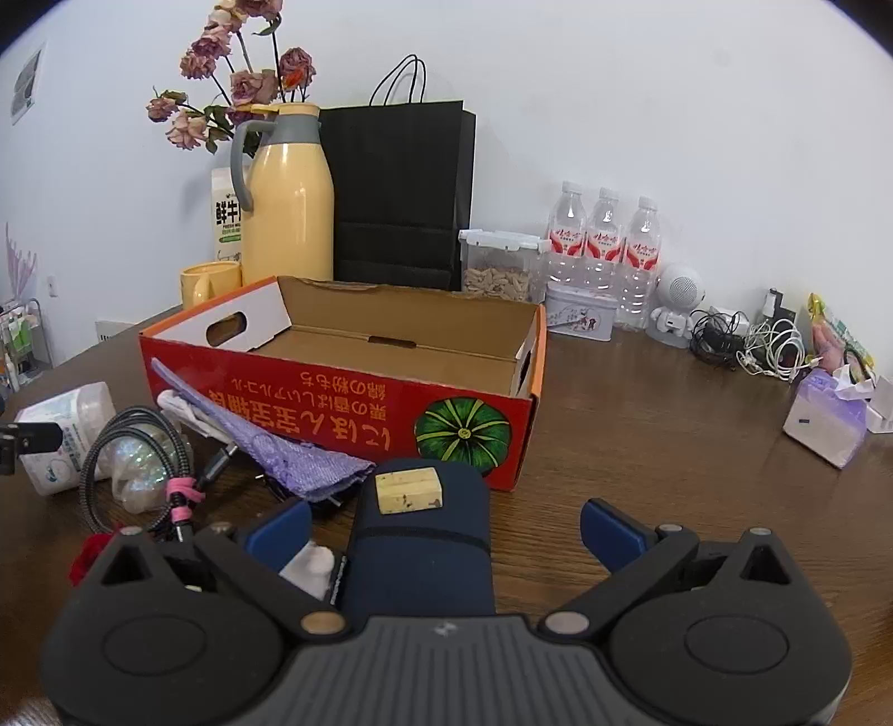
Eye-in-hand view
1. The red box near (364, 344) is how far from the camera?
roughly 47.4 centimetres
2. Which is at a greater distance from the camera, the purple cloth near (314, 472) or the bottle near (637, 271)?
the bottle
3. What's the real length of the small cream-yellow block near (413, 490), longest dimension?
roughly 3.2 centimetres
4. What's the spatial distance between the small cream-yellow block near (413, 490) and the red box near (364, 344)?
roughly 30.5 centimetres
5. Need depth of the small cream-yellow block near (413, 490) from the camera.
roughly 20.1 centimetres
